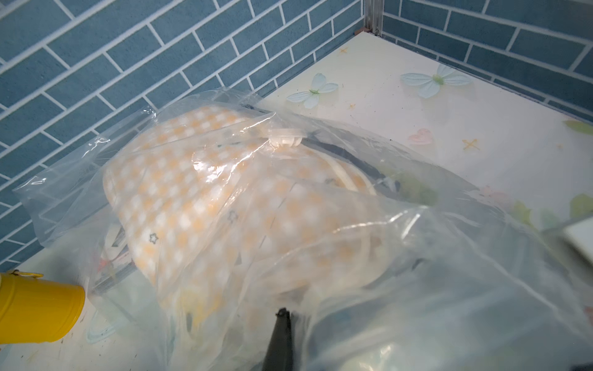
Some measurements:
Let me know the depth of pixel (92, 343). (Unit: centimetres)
35
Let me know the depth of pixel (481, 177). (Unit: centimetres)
28
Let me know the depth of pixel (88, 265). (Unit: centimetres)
43
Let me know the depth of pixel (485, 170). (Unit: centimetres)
29
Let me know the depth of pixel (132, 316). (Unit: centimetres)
34
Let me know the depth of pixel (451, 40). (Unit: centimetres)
41
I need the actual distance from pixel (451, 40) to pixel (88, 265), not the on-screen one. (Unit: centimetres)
86
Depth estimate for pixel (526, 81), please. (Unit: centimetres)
35
